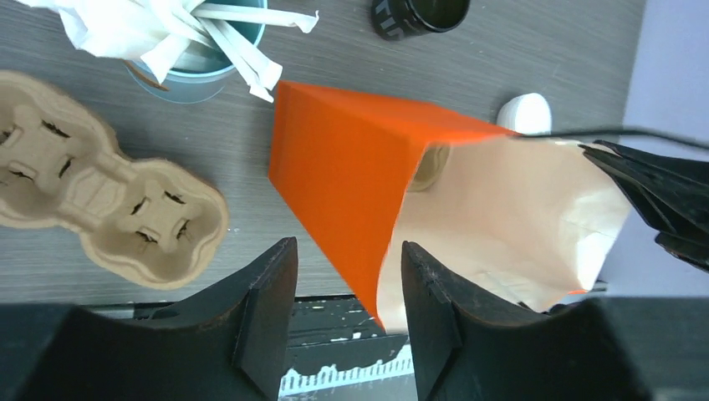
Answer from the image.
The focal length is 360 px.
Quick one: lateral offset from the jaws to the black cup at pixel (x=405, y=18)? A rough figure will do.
2 inches right

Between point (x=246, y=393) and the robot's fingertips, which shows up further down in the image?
point (x=246, y=393)

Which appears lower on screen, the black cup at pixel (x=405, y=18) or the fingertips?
the fingertips

